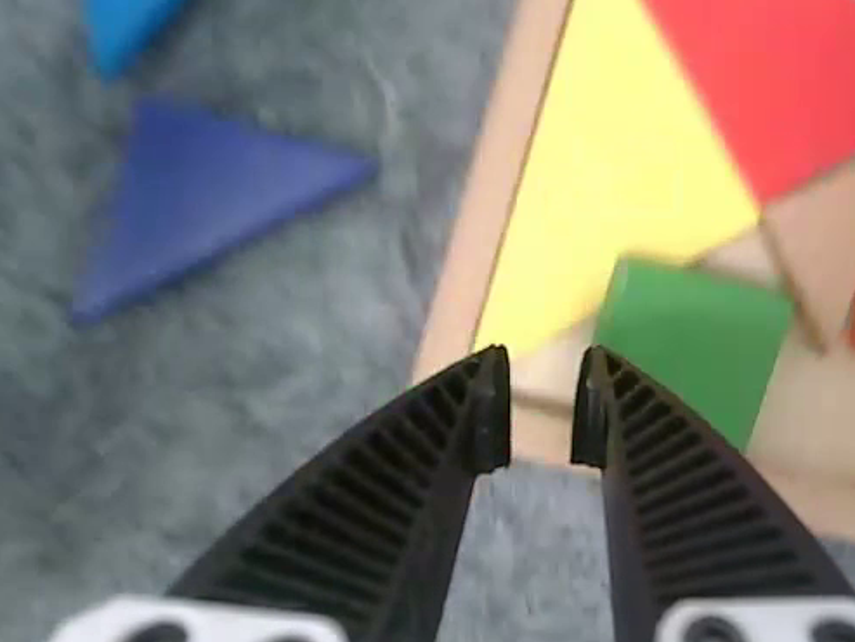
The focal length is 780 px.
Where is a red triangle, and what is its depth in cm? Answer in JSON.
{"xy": [809, 72], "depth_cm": 17.0}
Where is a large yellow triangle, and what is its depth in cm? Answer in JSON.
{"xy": [632, 172], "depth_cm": 16.9}
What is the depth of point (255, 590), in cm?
7.9
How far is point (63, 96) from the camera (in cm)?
17.1
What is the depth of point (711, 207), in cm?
16.8
